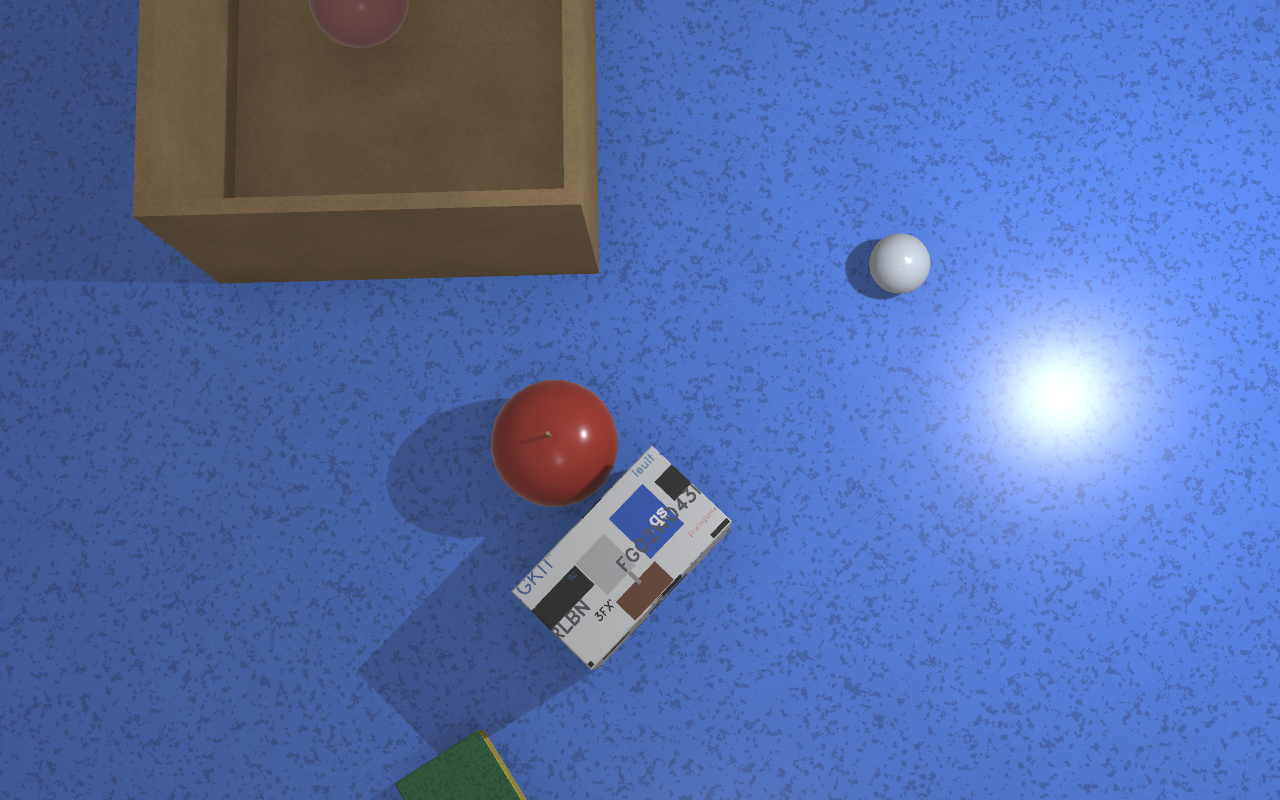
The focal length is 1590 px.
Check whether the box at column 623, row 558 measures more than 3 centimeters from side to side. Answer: yes
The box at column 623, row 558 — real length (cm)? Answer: 12.3 centimeters
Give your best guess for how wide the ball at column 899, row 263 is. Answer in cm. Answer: 3.9 centimeters
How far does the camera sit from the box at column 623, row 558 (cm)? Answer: 96.4 centimeters
